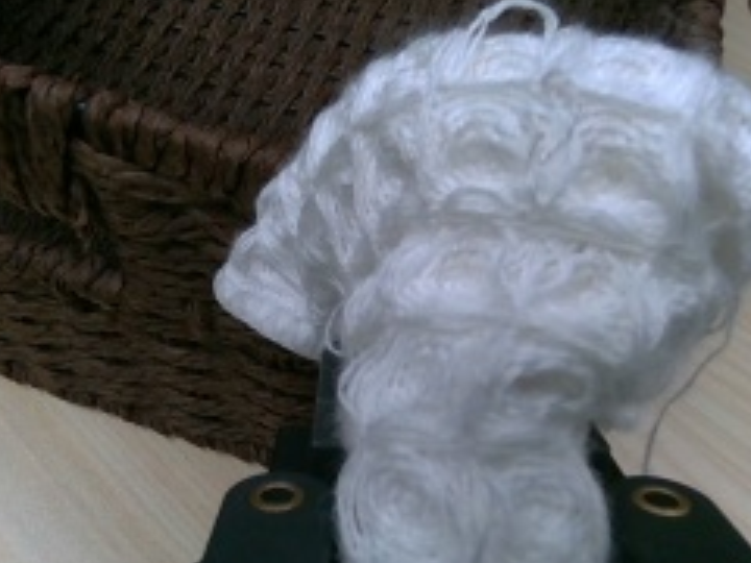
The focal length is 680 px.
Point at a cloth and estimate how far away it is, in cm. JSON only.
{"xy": [495, 323], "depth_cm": 6.7}
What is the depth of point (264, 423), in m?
0.174
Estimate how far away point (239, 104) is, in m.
0.266
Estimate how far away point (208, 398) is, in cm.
17.0
